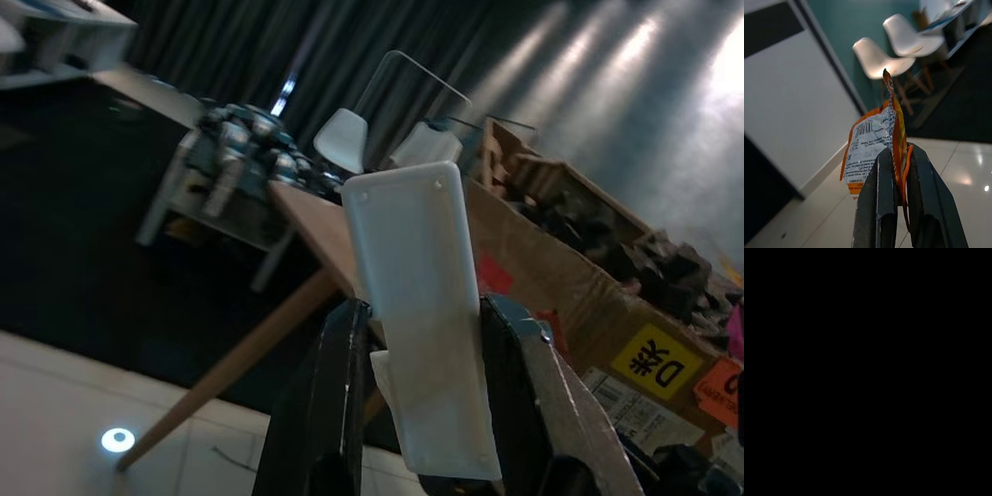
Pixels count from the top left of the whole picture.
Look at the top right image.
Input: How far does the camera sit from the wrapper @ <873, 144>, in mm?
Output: 134
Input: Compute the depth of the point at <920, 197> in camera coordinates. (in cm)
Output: 7
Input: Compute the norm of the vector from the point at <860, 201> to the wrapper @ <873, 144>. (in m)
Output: 0.06
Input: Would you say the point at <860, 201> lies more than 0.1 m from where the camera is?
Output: Nope
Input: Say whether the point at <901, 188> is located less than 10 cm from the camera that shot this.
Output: Yep
